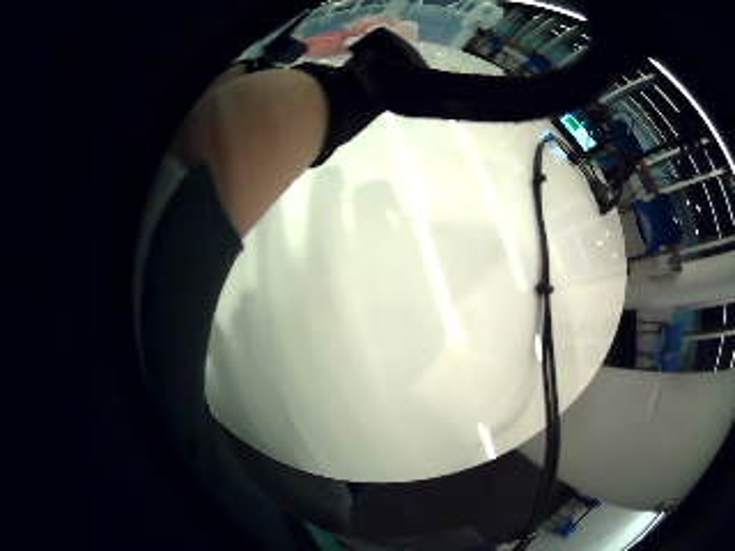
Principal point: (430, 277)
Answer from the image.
In this picture, how far from the camera is the surface at [545, 150]? Tell me briefly. Answer: About 222 millimeters.
